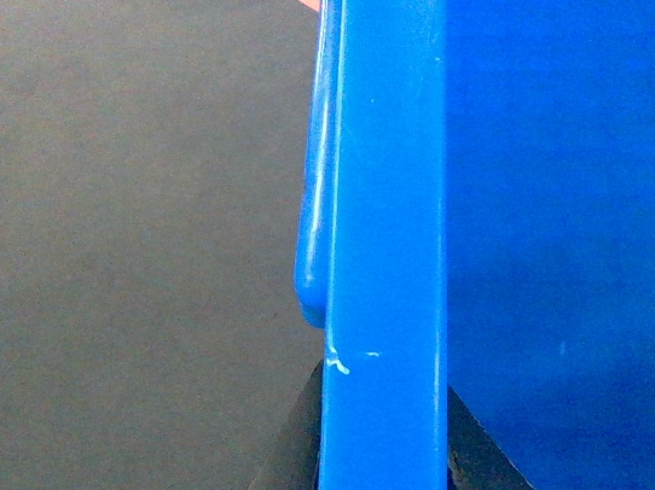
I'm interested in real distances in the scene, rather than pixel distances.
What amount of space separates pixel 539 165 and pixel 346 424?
20.5cm

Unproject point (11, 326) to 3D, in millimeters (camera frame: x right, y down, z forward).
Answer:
(-288, 75, 439)

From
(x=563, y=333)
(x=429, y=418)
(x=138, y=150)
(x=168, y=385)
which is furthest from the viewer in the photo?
(x=138, y=150)

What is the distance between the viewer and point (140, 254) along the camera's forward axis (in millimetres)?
486

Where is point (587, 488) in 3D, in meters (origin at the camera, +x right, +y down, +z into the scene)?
(0.104, 0.097, 0.190)

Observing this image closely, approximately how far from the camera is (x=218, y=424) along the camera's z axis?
0.351m

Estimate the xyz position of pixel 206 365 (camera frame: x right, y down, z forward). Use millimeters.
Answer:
(-97, 97, 387)

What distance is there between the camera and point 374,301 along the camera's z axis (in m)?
0.064

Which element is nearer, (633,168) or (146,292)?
(633,168)

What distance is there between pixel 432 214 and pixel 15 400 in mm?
430

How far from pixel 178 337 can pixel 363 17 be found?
37.6 centimetres

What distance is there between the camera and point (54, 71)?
803 mm

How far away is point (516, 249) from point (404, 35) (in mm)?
172

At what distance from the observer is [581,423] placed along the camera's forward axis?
0.648 feet

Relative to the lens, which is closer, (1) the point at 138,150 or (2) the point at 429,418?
(2) the point at 429,418

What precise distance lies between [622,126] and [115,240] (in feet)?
1.498

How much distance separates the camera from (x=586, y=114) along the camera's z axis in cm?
23.3

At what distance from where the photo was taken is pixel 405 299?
63 millimetres

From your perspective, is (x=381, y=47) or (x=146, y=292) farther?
(x=146, y=292)

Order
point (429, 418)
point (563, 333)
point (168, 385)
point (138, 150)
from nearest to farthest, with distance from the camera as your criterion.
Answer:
point (429, 418) < point (563, 333) < point (168, 385) < point (138, 150)

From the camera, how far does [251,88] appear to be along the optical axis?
2.204 ft

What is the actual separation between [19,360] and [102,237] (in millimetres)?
151

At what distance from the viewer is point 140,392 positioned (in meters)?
0.374
